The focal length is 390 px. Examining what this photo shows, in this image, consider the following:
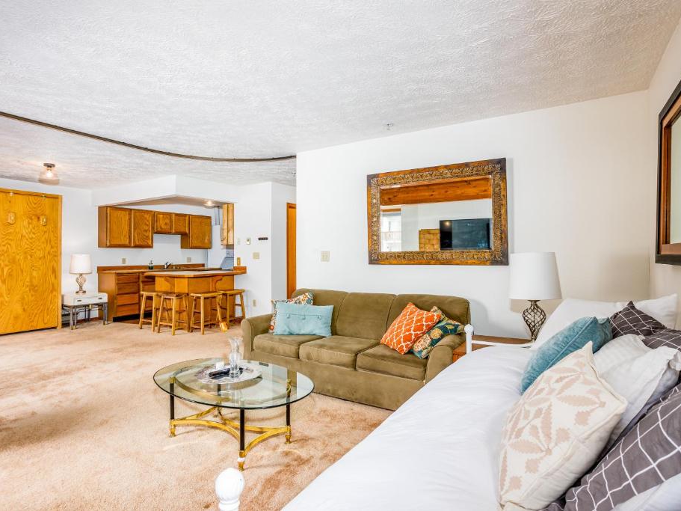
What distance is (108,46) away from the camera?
2287mm

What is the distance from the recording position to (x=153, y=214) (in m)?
7.74

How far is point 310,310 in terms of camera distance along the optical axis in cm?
382

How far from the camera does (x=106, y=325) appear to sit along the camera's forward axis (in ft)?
22.0

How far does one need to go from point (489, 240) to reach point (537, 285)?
914mm

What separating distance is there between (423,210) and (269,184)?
3.51m

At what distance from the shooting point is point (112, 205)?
7128 millimetres

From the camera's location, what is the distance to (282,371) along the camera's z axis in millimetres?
2818

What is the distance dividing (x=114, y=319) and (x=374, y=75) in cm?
664

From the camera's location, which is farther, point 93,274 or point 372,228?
point 93,274

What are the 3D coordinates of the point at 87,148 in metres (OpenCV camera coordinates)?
(-2.84, -1.20, 4.45)

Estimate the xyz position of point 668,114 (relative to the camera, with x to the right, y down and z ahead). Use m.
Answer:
(1.75, -0.75, 2.07)

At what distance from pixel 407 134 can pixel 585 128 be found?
1524mm

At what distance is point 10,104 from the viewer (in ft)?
10.4

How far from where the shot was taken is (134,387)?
3632mm

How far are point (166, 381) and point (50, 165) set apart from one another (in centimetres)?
416

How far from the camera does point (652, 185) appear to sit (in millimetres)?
2809

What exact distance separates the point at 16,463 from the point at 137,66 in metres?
2.50

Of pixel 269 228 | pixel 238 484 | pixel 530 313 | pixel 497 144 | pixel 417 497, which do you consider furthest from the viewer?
pixel 269 228

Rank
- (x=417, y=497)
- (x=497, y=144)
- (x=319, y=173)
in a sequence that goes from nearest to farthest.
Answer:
(x=417, y=497)
(x=497, y=144)
(x=319, y=173)

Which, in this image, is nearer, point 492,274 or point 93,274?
point 492,274

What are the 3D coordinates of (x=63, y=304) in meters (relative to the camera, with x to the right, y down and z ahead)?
(-4.60, 0.81, 6.58)

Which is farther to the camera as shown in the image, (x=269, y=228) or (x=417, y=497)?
(x=269, y=228)
